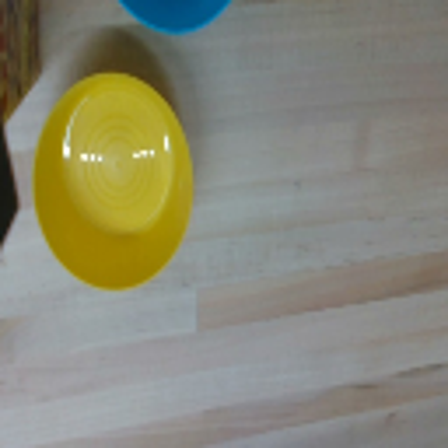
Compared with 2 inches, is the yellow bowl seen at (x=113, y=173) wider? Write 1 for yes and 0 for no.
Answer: 1
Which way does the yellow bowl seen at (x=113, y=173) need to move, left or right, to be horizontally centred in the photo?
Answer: right
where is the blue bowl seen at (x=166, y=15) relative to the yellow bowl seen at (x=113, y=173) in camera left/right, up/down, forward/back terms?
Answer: right: 1.9 inches; up: 3.1 inches; back: 1.8 inches
